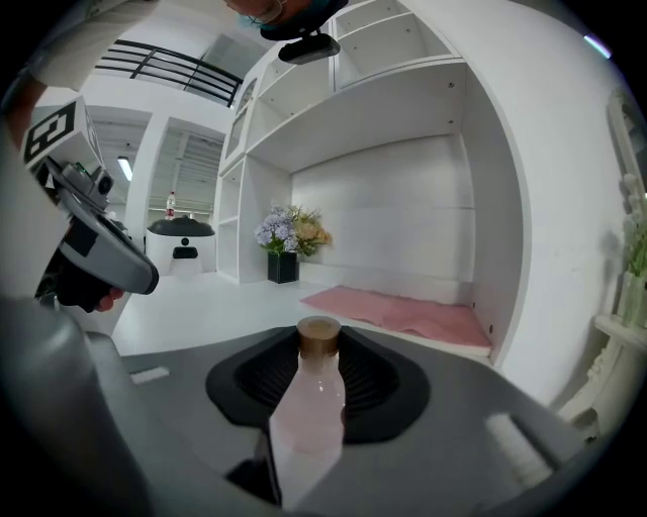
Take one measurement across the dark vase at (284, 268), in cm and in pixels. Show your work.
Real size: about 11.4 cm
Edge pixels: (268, 268), (297, 268)
Size in pixels = 297 - 268 = 29 px
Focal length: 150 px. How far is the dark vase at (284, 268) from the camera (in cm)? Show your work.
Depth = focal length * real size / size in pixels = 150 * 11.4 / 29 = 59.0 cm
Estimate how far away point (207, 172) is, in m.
2.53
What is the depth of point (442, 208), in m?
0.34
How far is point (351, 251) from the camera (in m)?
0.51
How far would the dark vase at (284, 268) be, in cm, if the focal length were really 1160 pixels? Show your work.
Depth = focal length * real size / size in pixels = 1160 * 11.4 / 29 = 456.0 cm
